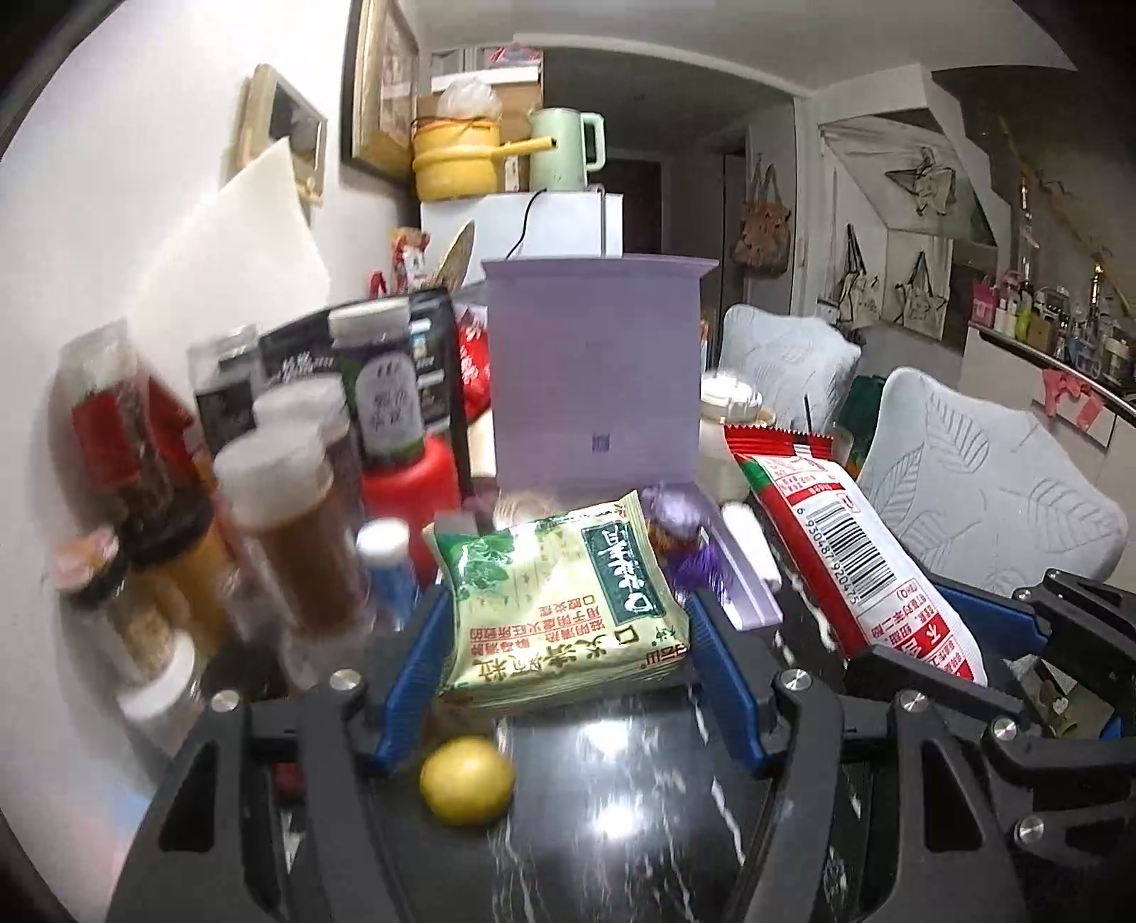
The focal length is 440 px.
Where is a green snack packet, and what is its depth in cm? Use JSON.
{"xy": [566, 603], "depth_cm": 11.4}
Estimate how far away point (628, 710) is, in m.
0.294
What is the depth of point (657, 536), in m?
0.433
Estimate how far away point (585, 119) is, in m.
0.858
